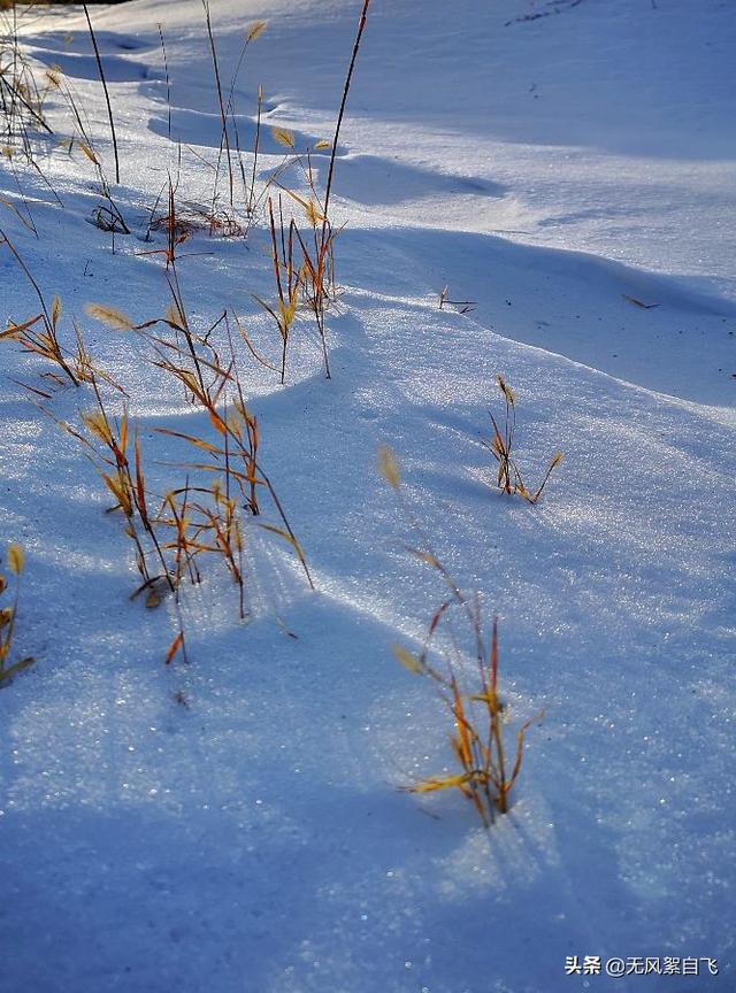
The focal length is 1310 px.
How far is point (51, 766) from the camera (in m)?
0.942
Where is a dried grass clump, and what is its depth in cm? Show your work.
Location: (465, 690)
Edge pixels: (385, 448), (492, 821)
Apparent size = sqrt((492 - 385)**2 + (821 - 448)**2) = 388 px
Actual size ~ 29.0 cm
Depth = focal length * actual size / apparent size = 1310 * 29.0 / 388 = 97.9 cm
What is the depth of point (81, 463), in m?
1.241
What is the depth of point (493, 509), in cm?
125.7
